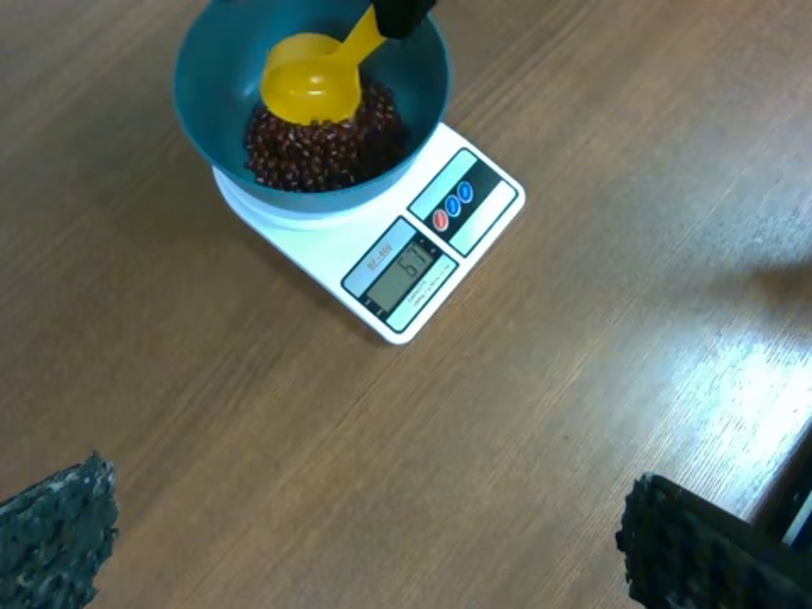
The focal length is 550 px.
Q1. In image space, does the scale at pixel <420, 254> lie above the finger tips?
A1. yes

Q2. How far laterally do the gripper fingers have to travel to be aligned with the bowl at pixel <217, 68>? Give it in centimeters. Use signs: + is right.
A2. -10.8

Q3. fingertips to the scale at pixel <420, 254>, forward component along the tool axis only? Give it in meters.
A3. 0.298

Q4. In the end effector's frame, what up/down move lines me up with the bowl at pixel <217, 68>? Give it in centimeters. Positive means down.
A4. -5.4

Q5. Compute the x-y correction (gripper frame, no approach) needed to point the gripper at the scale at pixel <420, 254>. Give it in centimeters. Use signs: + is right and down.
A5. (+3.0, +6.8)

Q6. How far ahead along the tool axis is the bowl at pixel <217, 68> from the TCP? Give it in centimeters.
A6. 33.0

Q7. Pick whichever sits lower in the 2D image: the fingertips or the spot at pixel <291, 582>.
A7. the spot at pixel <291, 582>

